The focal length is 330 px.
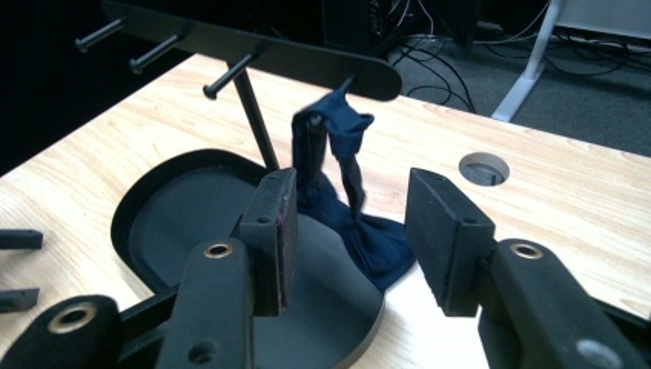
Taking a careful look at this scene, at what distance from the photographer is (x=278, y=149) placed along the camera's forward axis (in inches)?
16.38

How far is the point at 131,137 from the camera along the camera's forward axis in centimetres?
47.9

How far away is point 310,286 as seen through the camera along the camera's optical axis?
0.29 meters

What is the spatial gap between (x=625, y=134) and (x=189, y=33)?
155.8 cm

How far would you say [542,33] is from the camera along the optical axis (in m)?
1.31

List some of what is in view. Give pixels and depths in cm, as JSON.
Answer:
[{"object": "black rack", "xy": [252, 49], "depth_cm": 19.7}, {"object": "black oval tray", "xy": [154, 223], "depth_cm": 36.0}, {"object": "worktop", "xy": [576, 191], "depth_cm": 31.6}]

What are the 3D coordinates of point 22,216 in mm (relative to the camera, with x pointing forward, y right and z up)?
(401, -367, -39)

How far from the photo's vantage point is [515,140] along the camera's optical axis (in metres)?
0.37

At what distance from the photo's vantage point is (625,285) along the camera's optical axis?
0.26 m

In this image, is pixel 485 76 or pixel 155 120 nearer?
pixel 155 120

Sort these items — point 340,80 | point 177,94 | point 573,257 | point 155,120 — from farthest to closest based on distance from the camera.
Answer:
1. point 177,94
2. point 155,120
3. point 573,257
4. point 340,80

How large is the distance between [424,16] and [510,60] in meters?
0.51

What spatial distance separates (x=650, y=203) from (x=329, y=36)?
1.63 meters

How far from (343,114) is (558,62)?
6.112ft

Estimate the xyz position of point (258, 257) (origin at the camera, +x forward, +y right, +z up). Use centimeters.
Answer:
(7.4, -1.5, -1.6)

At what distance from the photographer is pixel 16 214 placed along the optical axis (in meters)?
0.40

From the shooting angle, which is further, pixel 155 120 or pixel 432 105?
pixel 155 120

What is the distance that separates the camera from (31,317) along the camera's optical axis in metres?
0.31
